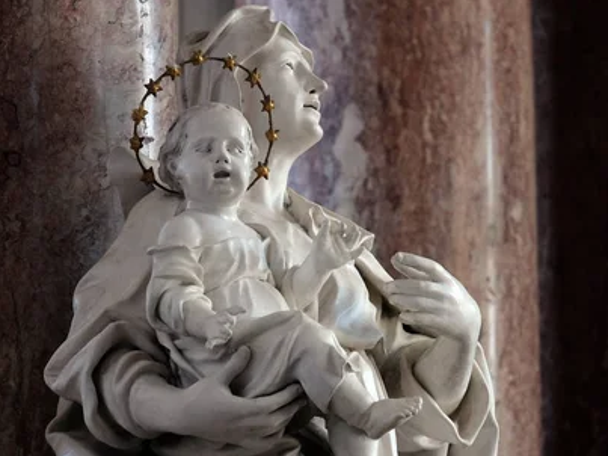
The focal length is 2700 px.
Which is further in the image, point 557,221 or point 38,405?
point 557,221

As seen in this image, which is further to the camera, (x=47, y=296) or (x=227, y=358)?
(x=47, y=296)

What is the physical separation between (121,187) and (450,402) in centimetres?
78

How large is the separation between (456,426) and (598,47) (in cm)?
301

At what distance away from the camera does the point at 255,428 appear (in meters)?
4.58

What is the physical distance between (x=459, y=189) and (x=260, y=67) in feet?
6.71

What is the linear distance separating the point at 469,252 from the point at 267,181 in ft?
6.70

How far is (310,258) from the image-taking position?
4.91 metres

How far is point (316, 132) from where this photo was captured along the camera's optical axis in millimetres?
5419

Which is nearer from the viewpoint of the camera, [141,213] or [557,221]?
[141,213]

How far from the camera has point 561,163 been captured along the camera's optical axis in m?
7.95

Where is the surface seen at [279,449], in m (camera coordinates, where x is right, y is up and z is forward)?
(-0.04, -0.39, 4.75)

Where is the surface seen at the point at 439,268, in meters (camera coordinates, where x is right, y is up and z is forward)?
(0.26, -0.08, 5.17)

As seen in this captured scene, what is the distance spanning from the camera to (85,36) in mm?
5882

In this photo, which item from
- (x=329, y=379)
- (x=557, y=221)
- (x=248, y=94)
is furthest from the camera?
(x=557, y=221)

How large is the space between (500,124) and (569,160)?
409mm

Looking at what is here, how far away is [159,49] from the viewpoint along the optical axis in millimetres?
6088

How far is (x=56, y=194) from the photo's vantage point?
5727 mm

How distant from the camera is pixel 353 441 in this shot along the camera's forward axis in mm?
4618

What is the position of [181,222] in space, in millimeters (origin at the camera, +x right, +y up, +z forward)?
(-218, 9, 4817)

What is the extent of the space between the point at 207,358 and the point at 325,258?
34cm

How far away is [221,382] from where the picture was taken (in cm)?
458

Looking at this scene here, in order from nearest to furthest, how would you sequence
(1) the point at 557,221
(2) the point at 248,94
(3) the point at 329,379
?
(3) the point at 329,379, (2) the point at 248,94, (1) the point at 557,221
